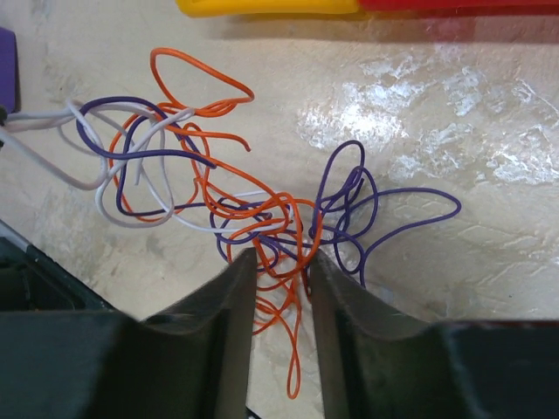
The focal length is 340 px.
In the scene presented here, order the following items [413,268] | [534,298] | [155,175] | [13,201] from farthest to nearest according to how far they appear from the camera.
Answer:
[13,201], [155,175], [413,268], [534,298]

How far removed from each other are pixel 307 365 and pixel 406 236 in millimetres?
95

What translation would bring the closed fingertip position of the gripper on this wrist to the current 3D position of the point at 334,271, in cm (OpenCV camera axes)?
(1.7, 0.0, -3.9)

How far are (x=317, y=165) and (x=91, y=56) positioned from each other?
0.882 ft

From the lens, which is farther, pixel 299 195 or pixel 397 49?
pixel 299 195

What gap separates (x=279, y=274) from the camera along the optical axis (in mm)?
198

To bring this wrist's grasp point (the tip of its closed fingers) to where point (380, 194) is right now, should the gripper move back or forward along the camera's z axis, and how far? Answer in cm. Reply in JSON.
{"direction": "forward", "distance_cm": 2.8}

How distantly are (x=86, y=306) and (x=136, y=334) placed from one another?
1.094 ft

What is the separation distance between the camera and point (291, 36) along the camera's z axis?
20.6 centimetres

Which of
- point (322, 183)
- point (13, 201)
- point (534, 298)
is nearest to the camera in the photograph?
point (534, 298)

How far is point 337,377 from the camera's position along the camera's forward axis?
0.068 m

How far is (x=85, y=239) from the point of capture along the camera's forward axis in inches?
12.80

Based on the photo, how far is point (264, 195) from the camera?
0.215 metres

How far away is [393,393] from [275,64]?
0.206 metres

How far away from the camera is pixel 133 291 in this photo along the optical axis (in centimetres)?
28.6

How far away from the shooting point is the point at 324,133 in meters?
0.195

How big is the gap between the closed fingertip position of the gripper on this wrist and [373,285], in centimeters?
5.9

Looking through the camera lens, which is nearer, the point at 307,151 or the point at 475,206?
the point at 475,206

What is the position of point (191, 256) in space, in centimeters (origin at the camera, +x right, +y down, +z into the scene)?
(-6.9, 3.0, 24.9)

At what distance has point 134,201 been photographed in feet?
0.935

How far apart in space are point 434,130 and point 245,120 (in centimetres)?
11.7

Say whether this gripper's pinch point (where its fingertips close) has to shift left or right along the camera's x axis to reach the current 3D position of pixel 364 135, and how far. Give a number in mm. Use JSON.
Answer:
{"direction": "right", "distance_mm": 43}

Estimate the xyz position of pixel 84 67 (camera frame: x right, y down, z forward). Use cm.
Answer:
(-19.6, -14.2, 32.8)

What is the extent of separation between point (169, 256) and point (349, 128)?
0.539 ft

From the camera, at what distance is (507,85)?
14.8 cm

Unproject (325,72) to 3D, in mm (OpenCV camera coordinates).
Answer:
(22, -81, 194)
